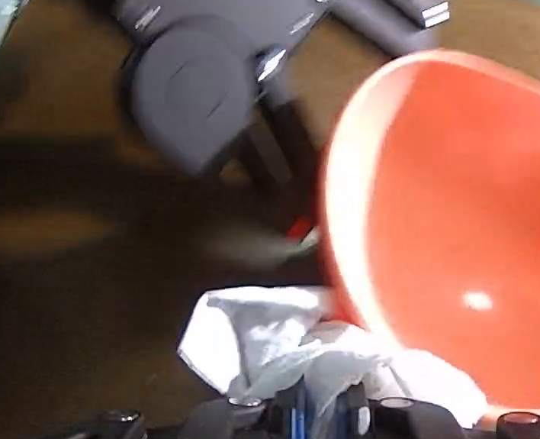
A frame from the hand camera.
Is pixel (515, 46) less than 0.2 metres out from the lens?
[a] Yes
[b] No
[b] No
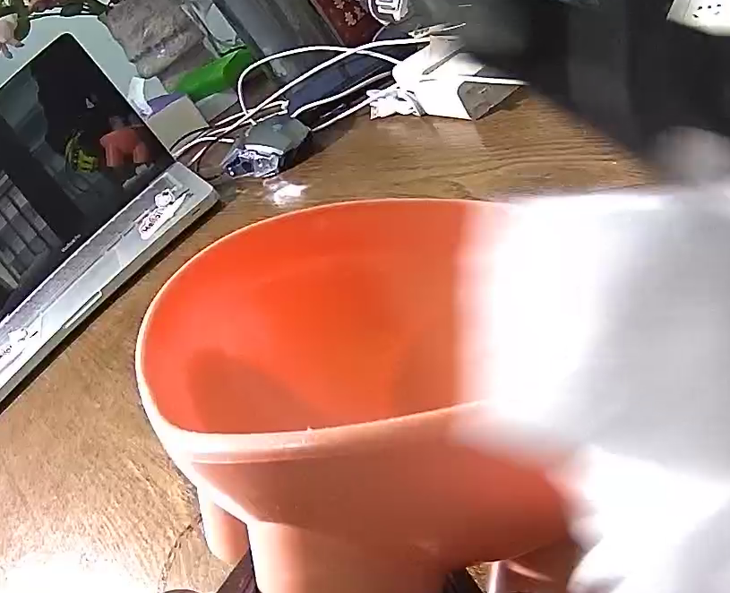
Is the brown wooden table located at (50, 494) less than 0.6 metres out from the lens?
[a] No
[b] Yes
[b] Yes
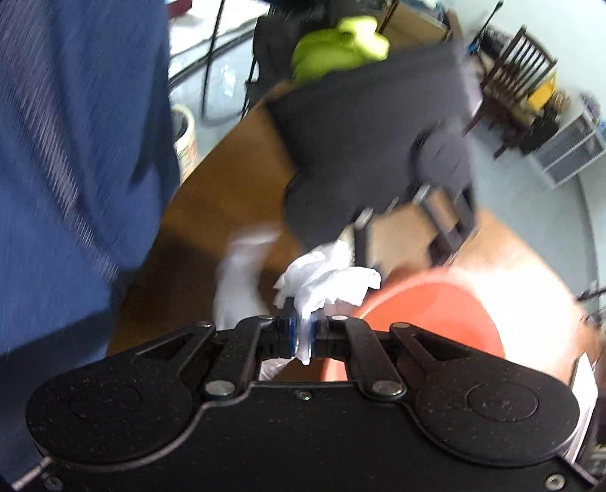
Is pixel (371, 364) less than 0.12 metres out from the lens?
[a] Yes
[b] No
[a] Yes
